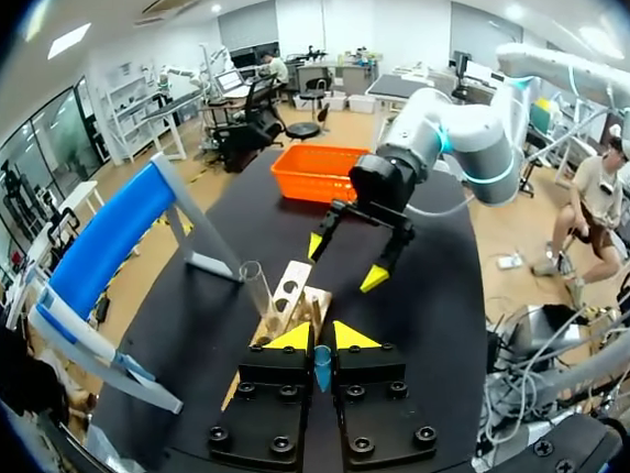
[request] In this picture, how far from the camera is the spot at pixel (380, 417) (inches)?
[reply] Around 2.4 in
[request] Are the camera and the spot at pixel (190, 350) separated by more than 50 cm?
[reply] No
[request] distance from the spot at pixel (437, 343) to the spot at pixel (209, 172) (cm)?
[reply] Around 257.6 cm
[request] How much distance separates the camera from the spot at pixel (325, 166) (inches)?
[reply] Around 25.0 in
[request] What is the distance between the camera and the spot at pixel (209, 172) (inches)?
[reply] Around 91.3 in
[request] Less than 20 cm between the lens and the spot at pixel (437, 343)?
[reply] No
